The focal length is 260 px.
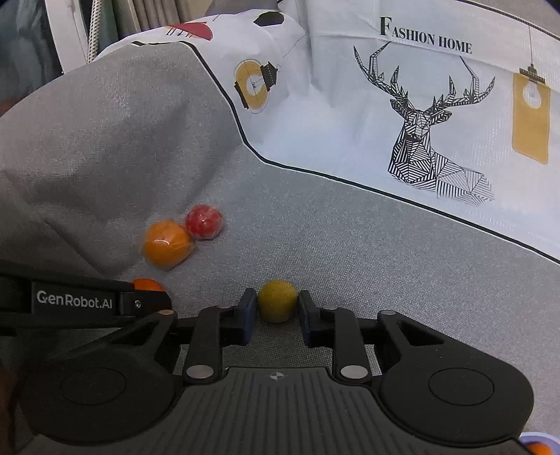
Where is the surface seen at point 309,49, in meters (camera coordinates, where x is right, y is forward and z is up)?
(0.046, 0.310, 0.268)

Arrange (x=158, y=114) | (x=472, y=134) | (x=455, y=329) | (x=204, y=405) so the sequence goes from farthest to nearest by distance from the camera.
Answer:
(x=472, y=134) > (x=158, y=114) > (x=455, y=329) > (x=204, y=405)

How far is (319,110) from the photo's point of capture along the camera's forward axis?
0.328 meters

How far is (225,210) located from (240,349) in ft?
0.448

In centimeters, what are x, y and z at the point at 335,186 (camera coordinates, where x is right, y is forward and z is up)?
(5.7, 25.2, 4.7)

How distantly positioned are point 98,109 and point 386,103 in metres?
0.316

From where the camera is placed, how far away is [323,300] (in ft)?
0.573

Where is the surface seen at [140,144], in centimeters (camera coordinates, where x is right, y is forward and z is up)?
(-11.4, 18.6, 7.4)

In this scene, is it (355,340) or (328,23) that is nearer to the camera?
(355,340)

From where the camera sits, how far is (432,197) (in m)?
0.225

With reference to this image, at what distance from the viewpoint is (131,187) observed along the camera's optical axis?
192mm

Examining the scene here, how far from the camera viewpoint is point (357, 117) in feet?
0.993

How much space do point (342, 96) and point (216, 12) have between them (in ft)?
1.255

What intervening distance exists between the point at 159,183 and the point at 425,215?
0.799 ft

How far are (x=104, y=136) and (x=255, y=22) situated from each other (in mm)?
302

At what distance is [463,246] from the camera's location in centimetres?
18.4

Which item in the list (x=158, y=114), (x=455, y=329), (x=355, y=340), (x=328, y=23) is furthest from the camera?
(x=328, y=23)

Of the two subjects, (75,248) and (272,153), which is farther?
(272,153)

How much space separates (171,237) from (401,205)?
0.669 ft

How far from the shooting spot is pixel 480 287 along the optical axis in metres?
0.156

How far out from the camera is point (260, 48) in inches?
10.25

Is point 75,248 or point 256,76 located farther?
point 256,76

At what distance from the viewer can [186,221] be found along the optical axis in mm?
218
